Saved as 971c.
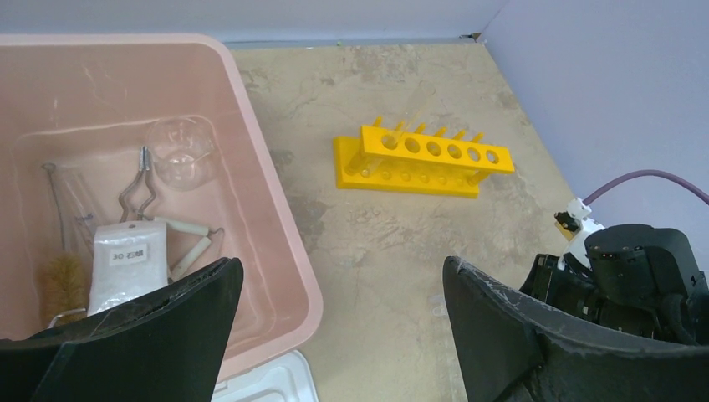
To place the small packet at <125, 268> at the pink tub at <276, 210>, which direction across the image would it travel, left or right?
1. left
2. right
2
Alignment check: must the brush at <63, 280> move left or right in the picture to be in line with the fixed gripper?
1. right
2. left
1
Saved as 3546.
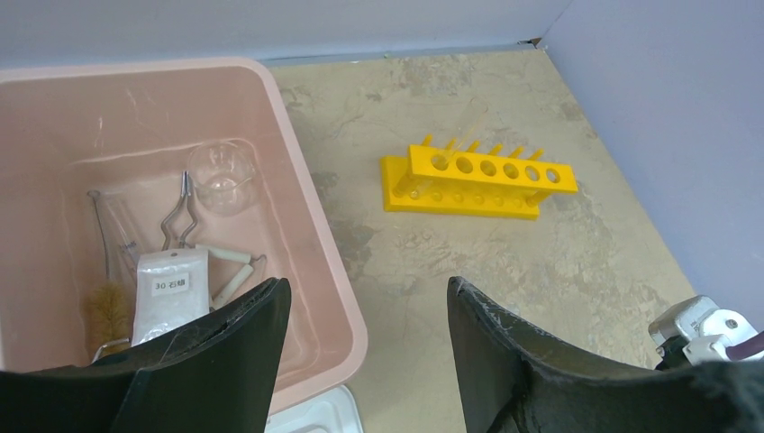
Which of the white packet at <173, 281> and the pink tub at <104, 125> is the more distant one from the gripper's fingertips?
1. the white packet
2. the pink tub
2
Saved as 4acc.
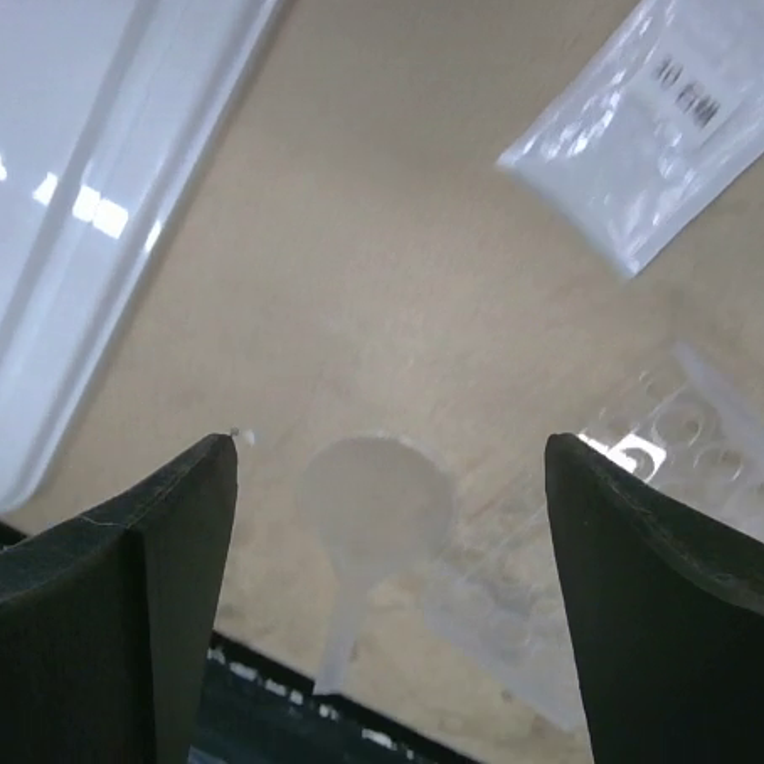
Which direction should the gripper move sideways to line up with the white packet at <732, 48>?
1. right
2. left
1
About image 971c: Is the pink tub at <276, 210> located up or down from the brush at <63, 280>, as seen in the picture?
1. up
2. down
1
